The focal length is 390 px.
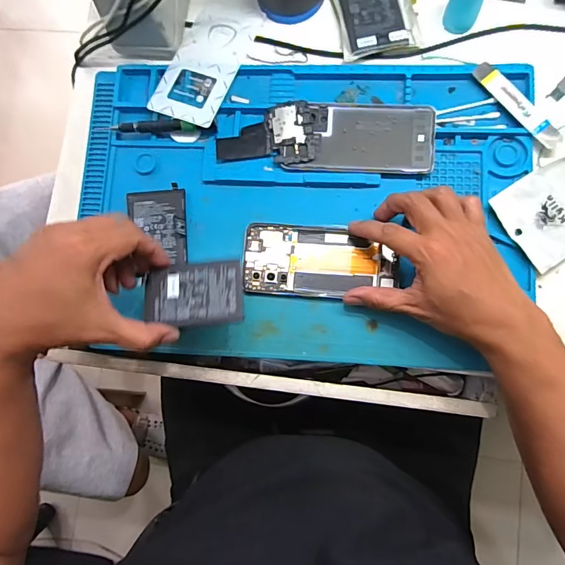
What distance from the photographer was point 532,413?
0.32 meters

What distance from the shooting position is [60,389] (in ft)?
2.23

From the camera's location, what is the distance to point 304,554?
267 mm

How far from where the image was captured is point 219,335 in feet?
1.34

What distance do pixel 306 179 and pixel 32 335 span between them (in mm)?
291

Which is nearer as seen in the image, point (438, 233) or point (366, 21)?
point (438, 233)

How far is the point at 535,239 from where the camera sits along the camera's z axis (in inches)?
15.33

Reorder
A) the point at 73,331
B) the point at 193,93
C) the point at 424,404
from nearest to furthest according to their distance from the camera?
the point at 73,331 → the point at 424,404 → the point at 193,93

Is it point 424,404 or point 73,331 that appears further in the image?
point 424,404

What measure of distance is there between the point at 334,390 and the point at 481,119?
0.33 metres

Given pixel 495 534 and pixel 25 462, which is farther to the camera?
pixel 495 534

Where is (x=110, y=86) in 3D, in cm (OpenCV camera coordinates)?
(-19.4, -21.7, 47.9)

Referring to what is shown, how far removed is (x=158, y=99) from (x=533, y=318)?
1.413 ft

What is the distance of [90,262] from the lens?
1.004ft

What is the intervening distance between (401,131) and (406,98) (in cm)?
4.5

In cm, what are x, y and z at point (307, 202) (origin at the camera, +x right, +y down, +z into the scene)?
(2.7, -8.2, 43.0)

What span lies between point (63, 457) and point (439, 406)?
587mm

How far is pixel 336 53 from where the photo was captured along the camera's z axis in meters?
0.46

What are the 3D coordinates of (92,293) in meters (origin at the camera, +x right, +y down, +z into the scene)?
(-0.146, 0.011, 0.309)

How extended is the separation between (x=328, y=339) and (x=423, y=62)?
323mm

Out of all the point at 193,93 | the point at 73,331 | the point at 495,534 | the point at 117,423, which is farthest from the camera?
the point at 495,534

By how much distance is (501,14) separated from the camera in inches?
18.25

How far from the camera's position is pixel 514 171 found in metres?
0.42
